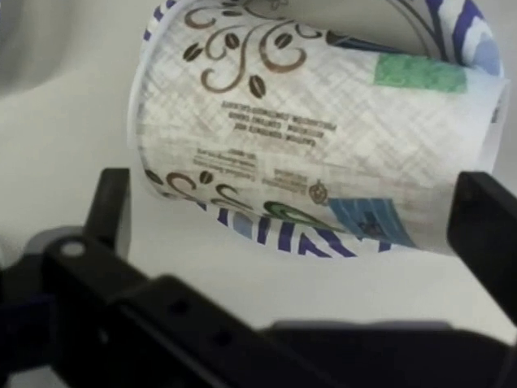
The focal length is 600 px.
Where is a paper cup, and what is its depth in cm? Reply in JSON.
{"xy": [303, 122], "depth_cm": 18.5}
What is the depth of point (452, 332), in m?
0.096
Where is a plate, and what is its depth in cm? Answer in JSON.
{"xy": [453, 12], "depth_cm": 20.5}
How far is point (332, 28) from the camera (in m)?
0.260
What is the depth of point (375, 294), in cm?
32.1
